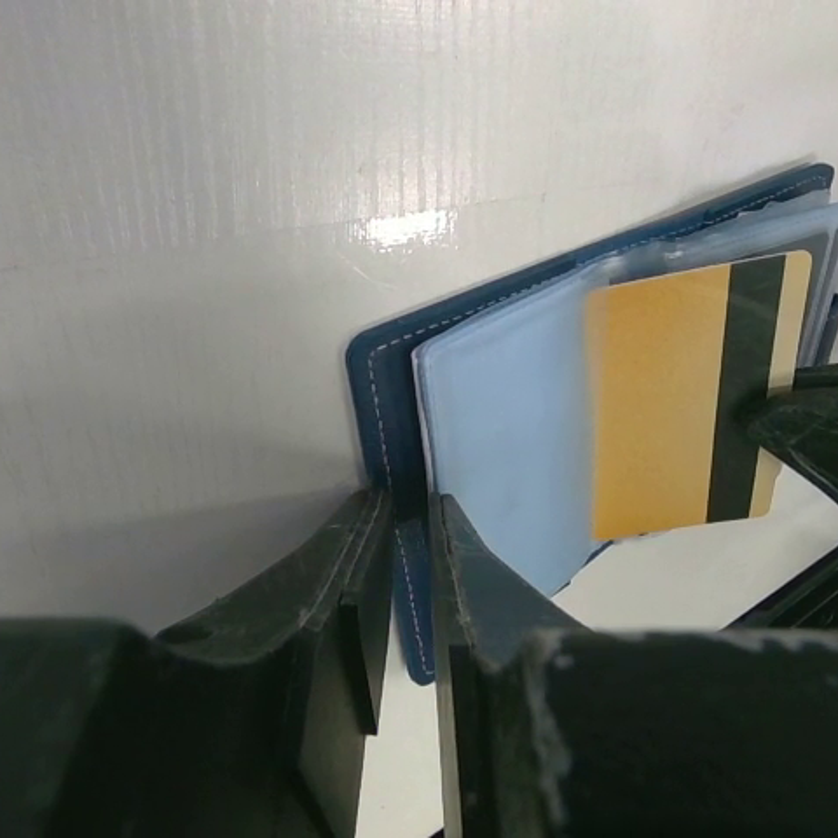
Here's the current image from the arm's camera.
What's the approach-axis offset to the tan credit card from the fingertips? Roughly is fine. 5 cm
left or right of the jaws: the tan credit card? right
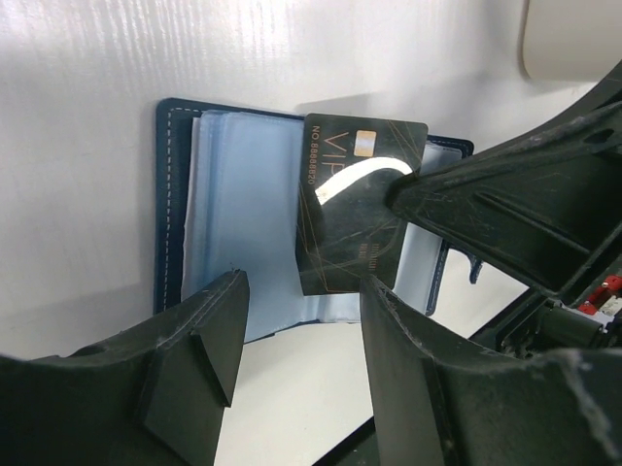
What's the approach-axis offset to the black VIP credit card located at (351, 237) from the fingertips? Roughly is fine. 3 cm
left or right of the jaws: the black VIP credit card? right
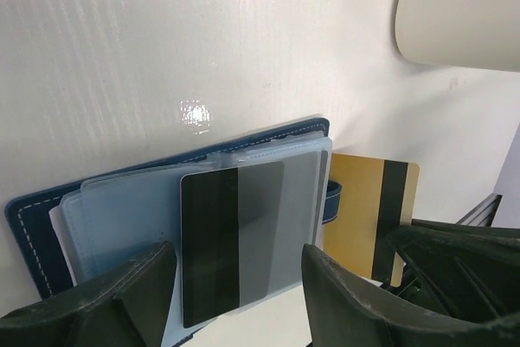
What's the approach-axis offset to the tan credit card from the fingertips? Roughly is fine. 6 cm
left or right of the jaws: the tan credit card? right
